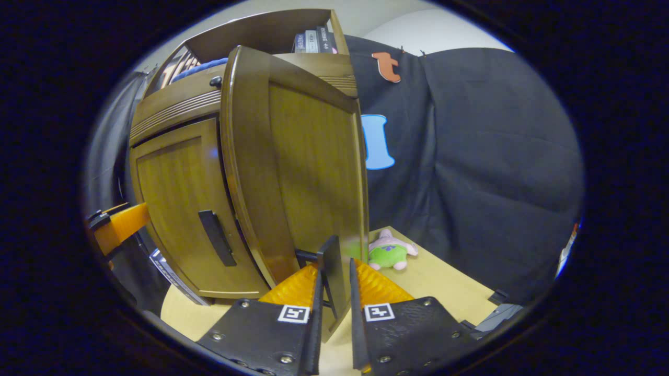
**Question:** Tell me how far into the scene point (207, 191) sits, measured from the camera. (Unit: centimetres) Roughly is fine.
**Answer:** 24

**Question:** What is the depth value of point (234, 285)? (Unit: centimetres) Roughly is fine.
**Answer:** 31

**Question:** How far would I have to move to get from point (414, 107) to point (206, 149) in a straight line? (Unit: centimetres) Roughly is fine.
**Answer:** 97

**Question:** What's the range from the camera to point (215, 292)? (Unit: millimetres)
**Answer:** 299

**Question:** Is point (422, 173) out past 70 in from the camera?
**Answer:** No.

